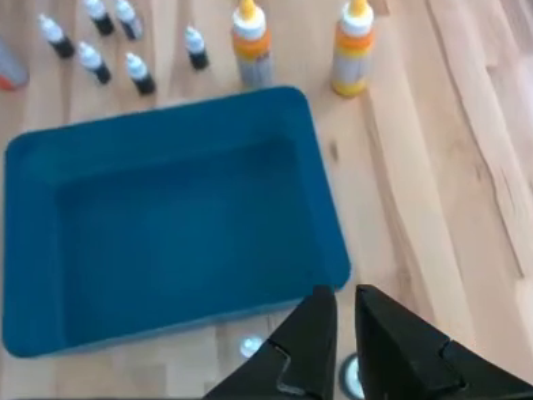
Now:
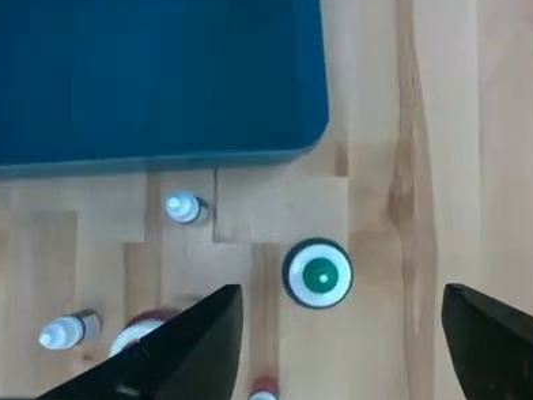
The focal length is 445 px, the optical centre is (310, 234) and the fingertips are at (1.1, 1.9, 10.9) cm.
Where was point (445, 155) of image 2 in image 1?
[433, 274]
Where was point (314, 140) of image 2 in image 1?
[343, 283]
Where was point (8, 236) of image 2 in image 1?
[114, 389]
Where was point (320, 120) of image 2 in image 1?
[345, 268]
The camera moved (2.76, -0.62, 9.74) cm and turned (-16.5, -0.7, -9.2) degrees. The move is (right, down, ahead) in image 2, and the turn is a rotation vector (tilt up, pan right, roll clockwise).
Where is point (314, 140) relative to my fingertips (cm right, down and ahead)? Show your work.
Same point in image 1: (343, 283)
Lens distortion: small
Corrected for the turn = (343, 283) rotated by (16.5, 0.7, 9.2) degrees = (351, 160)
Parallax in x = 351 - 314 = 37 px
Pixels from centre = 351 - 310 = 41 px
Depth = (focal length * move right - pixels from centre * move ahead) / parallax = (445 * 2.76 - 41 * 9.74) / 37 = (1228.2 - 399.34) / 37 = 828.86 / 37 = 22.4 cm
Right of the camera = (x - centre x) * depth / focal length = (314 - 310) * 22.4 / 445 = 0.2 cm
Down from the camera = (y - centre y) * depth / focal length = (140 - 234) * 22.4 / 445 = -4.7 cm
Offset = (right, down, depth) - fingertips = (0.2, -4.7, 22.4) - (1.1, 1.9, 10.9) = (-0.9, -6.6, 11.5) cm
Is that point where the fingertips would close? no
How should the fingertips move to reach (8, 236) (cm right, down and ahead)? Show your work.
Same point in image 1: (114, 389)
Lens distortion: small
Corrected for the turn = (114, 389) rotated by (16.5, 0.7, 9.2) degrees = (118, 225)
Parallax in x = 118 - 8 = 110 px
Pixels from centre = 118 - 310 = -192 px
Depth = (focal length * move right - pixels from centre * move ahead) / parallax = (445 * 2.76 - (-192) * 9.74) / 110 = (1228.2 - (-1870.08)) / 110 = 3098.28 / 110 = 28.2 cm
Right of the camera: about -19.3 cm
Down from the camera: about 0.1 cm
Offset = (right, down, depth) - fingertips = (-19.3, 0.1, 28.2) - (1.1, 1.9, 10.9) = (-20.4, -1.8, 17.3) cm
Is that point where the fingertips would close? no
